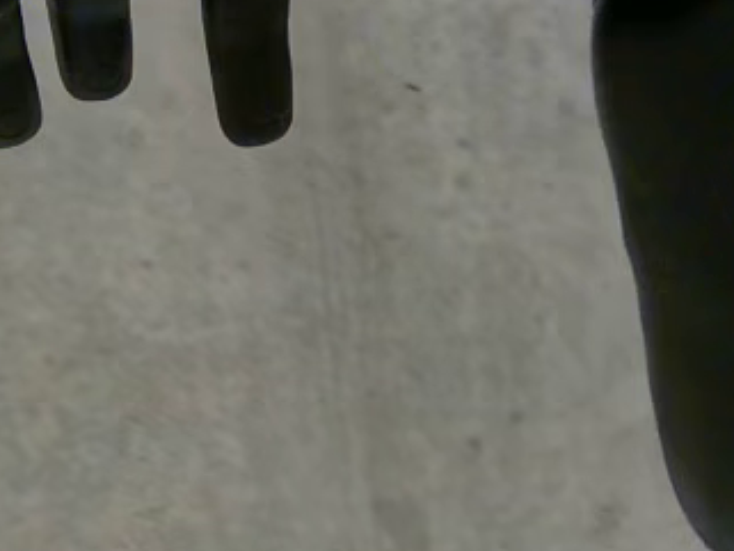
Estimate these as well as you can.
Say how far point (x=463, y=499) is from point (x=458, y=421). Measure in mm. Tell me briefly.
About 62 mm, straight-line.
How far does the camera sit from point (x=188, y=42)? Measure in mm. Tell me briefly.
634 mm, roughly.
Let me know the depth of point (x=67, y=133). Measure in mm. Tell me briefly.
Looks like 604 mm.
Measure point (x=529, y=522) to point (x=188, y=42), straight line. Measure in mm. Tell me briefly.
That's roughly 448 mm.
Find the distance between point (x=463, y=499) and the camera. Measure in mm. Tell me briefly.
Somewhere near 699 mm.
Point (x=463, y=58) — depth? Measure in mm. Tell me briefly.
Estimated at 706 mm.
